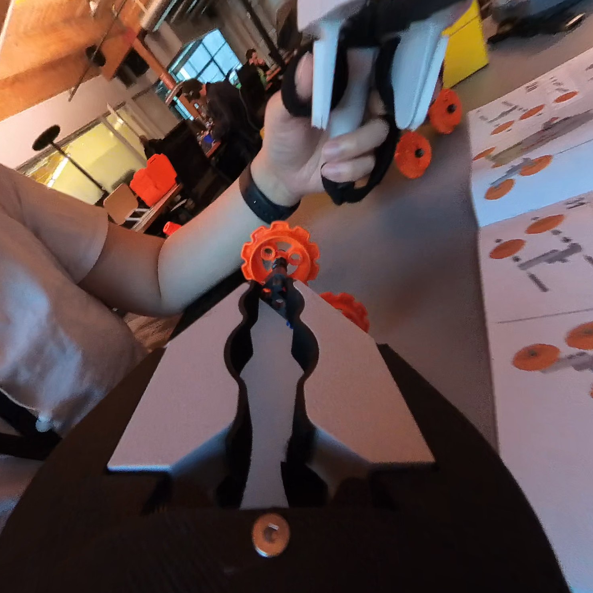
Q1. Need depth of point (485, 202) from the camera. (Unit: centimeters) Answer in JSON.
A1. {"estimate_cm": 22.0}

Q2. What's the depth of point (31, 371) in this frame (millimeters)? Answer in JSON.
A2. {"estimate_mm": 265}

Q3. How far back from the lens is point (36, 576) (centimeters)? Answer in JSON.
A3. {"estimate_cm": 4.5}

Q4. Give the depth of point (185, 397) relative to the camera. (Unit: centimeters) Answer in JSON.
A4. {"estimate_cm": 7.6}

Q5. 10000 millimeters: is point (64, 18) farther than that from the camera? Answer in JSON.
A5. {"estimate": false}

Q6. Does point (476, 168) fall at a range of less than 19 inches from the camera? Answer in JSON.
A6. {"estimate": true}

